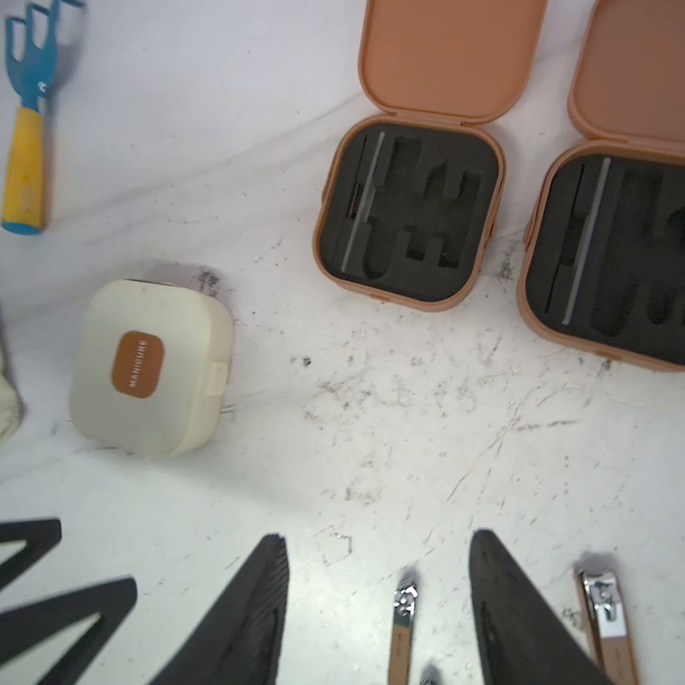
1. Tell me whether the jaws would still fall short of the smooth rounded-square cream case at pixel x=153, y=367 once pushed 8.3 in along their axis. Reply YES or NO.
NO
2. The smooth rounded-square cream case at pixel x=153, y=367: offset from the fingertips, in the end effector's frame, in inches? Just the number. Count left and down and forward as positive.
(5.9, 1.8, 6.2)
